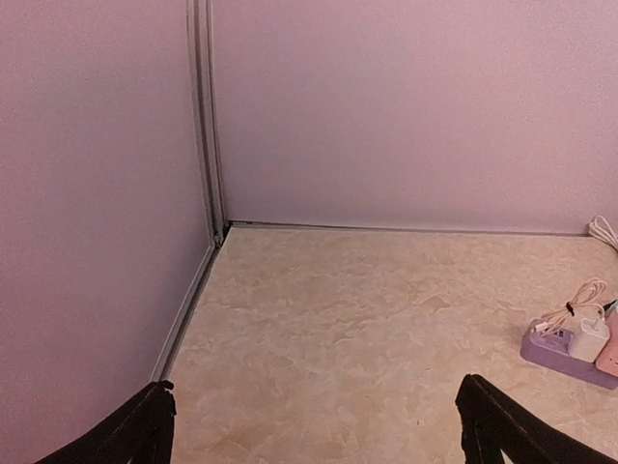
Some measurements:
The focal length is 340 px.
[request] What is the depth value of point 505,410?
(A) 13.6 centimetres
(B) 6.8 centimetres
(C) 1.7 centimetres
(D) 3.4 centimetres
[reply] B
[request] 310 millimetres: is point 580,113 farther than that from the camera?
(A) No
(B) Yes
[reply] B
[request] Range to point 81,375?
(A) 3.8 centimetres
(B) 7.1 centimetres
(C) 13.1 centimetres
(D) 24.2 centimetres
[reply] D
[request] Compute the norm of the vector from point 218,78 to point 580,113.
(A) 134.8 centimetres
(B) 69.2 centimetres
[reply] B
